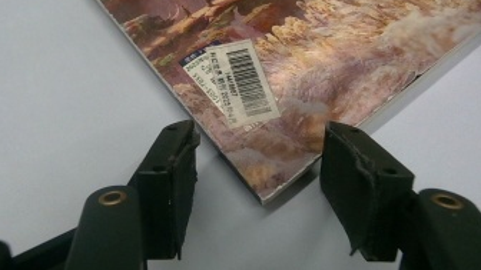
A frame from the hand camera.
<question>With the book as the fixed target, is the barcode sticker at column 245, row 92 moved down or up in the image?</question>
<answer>up</answer>
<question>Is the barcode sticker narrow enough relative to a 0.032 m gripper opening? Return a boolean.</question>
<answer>true</answer>
